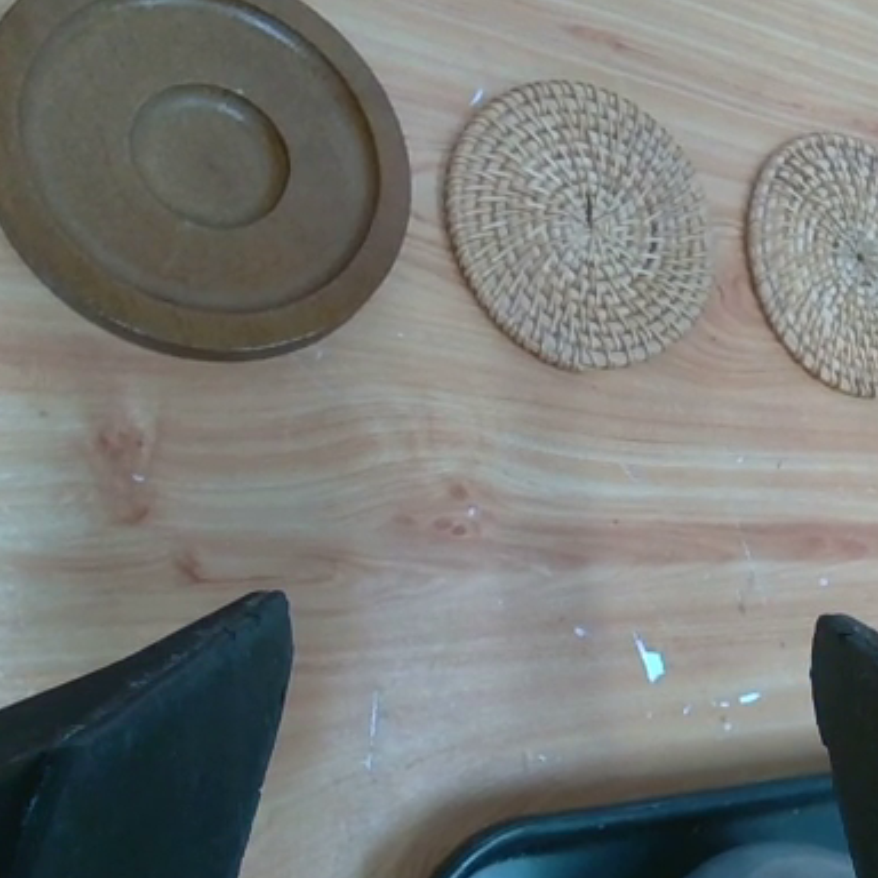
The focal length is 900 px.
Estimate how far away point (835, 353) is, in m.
0.339
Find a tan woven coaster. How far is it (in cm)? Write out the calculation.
Pixel: (575, 206)
Edge pixels: (562, 82), (591, 366)
Apparent span = √((591 − 562)² + (366 − 82)²) = 285 px
True span ≈ 9.7 cm
Distance = focal length × true span / apparent span = 900 × 9.7 / 285 = 30.6 cm
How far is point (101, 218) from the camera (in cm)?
22.3
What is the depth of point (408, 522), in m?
0.260
